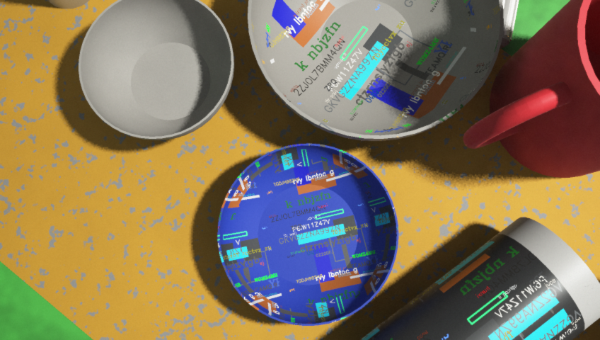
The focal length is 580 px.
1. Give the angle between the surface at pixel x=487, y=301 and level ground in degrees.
26
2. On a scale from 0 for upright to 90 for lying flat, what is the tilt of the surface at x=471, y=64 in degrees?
35
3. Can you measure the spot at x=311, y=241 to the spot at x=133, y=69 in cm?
14.8
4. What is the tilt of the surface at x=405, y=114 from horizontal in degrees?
40
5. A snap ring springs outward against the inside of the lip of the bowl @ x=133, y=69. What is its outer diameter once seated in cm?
8.2
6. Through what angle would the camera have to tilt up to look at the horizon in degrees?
82
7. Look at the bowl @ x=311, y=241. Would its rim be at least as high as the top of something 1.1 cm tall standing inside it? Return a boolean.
True
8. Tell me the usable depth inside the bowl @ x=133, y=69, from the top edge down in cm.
3.4
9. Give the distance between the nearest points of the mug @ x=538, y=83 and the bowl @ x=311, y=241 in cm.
4.7
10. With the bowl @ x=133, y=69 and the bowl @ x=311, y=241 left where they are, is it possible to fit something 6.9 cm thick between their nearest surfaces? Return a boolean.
False
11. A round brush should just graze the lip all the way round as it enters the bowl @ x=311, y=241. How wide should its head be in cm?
9.5
